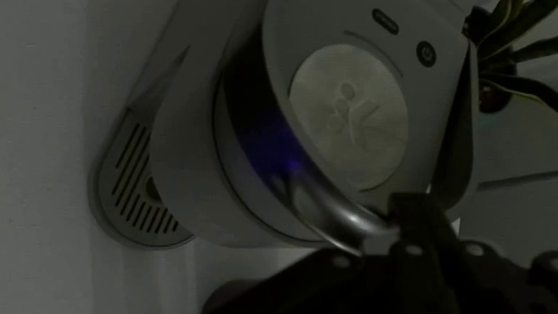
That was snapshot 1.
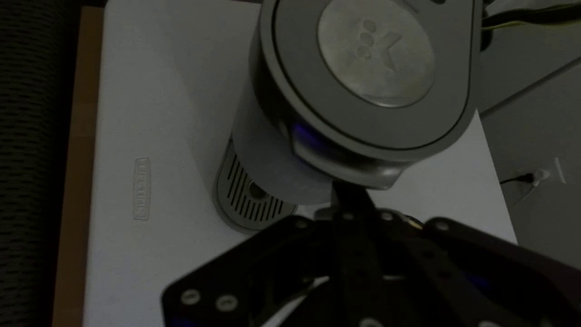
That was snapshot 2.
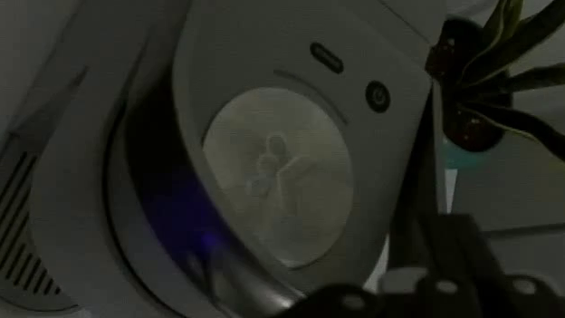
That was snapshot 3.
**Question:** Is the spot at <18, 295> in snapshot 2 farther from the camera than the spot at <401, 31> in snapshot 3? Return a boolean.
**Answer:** true

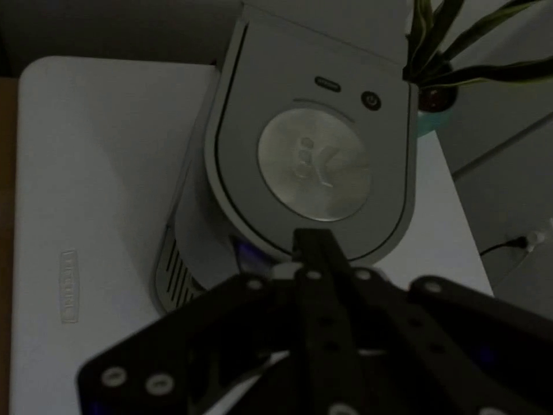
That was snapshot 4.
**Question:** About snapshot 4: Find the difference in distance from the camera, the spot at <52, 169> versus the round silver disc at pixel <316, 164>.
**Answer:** 24.8 cm

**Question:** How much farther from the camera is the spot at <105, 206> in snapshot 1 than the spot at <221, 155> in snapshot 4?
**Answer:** 25.5 cm

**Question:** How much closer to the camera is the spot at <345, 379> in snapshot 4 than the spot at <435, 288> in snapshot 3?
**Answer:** 4.6 cm

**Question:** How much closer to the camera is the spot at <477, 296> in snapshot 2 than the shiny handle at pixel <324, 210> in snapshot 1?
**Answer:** 10.7 cm

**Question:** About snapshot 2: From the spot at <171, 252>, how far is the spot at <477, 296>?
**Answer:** 36.2 cm

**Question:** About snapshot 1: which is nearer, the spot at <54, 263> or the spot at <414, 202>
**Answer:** the spot at <414, 202>

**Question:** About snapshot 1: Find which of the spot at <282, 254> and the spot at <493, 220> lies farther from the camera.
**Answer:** the spot at <493, 220>

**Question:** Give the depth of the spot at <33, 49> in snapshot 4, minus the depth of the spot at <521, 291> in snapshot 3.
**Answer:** 59.2 cm

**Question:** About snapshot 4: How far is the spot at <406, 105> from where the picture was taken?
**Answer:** 24.8 cm

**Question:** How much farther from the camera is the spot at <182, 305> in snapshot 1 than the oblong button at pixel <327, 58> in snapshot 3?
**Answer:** 23.1 cm

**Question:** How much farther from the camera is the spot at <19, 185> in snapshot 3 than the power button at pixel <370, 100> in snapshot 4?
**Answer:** 22.0 cm

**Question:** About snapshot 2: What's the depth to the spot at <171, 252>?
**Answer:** 38.4 cm

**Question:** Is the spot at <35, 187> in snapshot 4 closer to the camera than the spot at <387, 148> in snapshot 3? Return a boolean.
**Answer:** false

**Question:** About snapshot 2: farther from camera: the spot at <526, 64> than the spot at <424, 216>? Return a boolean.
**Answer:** true

